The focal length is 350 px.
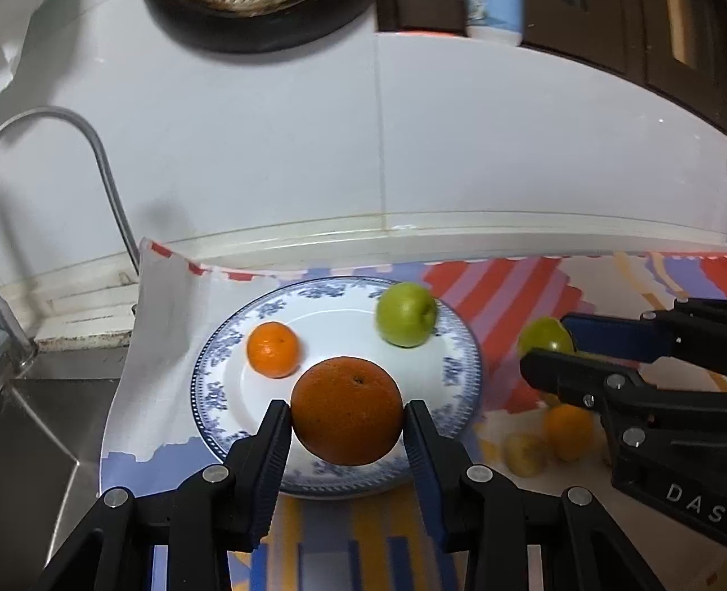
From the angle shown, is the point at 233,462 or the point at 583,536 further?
the point at 233,462

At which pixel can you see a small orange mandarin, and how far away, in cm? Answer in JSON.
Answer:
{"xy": [273, 349], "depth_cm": 23.3}

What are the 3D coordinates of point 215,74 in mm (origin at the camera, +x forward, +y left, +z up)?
(249, 131, 206)

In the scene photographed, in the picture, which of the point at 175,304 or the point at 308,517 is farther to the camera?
the point at 175,304

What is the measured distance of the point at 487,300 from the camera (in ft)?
1.067

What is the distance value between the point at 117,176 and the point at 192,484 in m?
0.360

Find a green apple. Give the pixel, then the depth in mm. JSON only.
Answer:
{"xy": [407, 313], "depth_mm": 251}

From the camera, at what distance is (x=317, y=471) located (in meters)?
0.178

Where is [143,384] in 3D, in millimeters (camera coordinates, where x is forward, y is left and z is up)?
(232, 178, -69)

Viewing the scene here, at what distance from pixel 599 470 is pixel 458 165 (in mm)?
297

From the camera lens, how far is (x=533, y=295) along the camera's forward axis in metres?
0.329

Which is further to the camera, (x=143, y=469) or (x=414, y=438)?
(x=143, y=469)

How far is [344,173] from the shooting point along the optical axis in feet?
1.059

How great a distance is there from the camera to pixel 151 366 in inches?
9.56

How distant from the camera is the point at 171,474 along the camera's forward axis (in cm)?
18.1

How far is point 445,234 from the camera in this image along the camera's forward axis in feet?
1.159

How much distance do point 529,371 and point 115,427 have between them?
288 millimetres

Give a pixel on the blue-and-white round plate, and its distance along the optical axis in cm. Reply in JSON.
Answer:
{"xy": [453, 334], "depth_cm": 27.0}

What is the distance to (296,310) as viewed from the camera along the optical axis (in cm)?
31.1

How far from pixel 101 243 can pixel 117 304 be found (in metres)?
0.079
